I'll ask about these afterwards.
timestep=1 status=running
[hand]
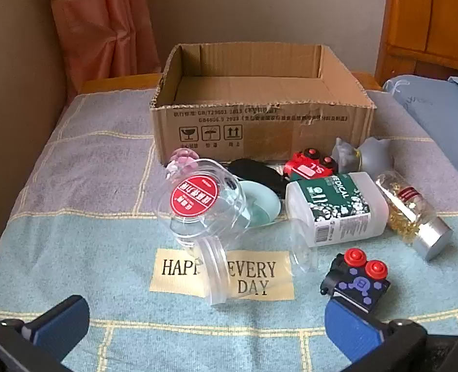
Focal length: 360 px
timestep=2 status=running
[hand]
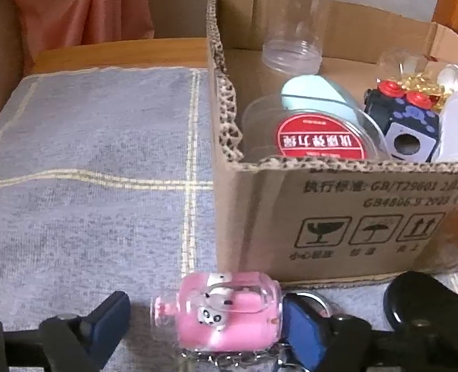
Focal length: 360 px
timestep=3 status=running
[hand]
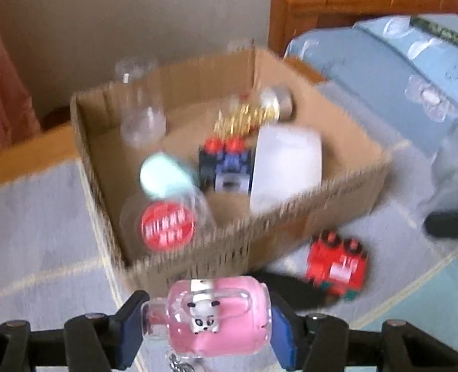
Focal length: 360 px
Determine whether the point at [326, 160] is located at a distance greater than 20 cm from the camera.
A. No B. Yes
B. Yes
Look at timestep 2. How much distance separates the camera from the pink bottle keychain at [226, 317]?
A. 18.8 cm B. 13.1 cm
B. 13.1 cm
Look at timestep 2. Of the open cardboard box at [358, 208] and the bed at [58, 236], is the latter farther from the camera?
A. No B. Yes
B. Yes
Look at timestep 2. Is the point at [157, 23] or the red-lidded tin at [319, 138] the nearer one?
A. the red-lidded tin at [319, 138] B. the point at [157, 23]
A. the red-lidded tin at [319, 138]
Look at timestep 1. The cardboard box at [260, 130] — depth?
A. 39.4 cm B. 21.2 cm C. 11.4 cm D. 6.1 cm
A. 39.4 cm
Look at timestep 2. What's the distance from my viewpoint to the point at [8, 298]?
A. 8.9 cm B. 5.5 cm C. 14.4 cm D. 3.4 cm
C. 14.4 cm
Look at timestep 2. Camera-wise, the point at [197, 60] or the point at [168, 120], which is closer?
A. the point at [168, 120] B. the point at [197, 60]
A. the point at [168, 120]
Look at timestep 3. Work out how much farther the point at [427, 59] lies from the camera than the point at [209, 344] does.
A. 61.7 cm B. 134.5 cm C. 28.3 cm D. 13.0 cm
A. 61.7 cm
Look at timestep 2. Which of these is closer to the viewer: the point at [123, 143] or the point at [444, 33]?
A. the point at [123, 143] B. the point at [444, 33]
A. the point at [123, 143]
